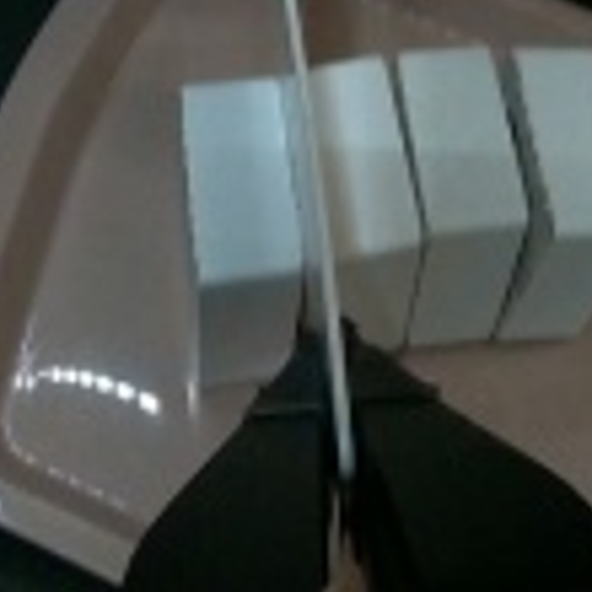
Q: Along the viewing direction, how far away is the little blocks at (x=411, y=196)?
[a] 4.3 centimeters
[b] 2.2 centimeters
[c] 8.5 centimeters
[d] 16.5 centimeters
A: d
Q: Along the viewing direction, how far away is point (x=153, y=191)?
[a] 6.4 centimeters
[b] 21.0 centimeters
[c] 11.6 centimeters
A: b
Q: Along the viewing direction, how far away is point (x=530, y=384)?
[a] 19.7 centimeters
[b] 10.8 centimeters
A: a
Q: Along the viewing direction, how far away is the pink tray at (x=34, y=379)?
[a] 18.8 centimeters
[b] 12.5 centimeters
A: a
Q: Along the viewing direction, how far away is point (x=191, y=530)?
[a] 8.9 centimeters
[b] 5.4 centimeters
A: a
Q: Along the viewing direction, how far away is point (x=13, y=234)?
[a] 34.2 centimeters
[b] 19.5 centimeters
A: b
